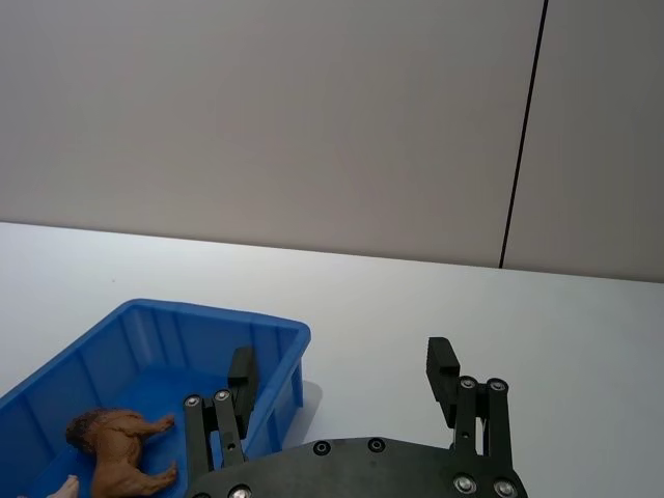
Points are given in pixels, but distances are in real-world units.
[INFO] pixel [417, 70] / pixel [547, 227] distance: 25.2 cm
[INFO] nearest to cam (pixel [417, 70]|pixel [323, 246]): pixel [417, 70]
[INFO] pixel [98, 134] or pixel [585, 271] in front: pixel [585, 271]
